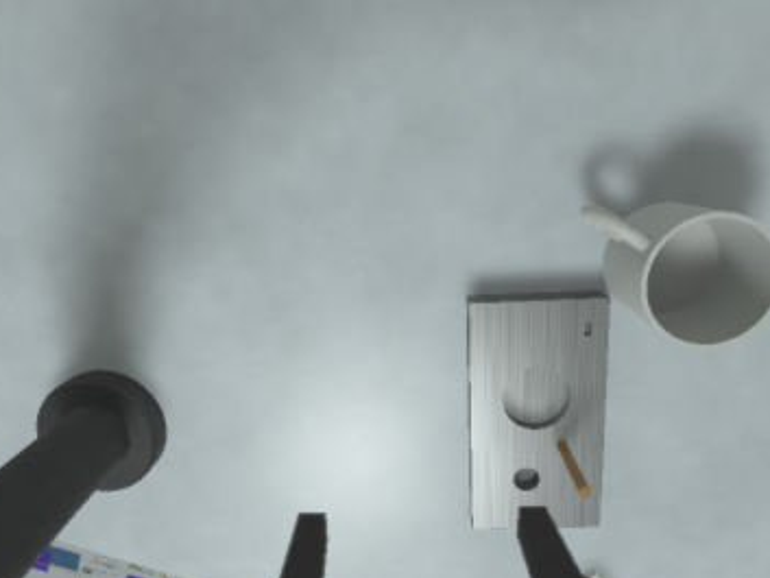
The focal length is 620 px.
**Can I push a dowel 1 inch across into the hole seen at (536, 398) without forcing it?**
yes

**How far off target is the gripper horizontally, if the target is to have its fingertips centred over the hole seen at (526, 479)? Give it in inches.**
about 6 inches

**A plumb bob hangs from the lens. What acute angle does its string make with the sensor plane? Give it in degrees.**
about 78 deg

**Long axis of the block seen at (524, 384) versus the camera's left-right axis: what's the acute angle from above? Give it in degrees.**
about 87 deg

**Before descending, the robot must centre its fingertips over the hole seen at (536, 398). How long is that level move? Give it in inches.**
about 4 inches

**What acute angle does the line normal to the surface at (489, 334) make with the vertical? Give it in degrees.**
about 0 deg

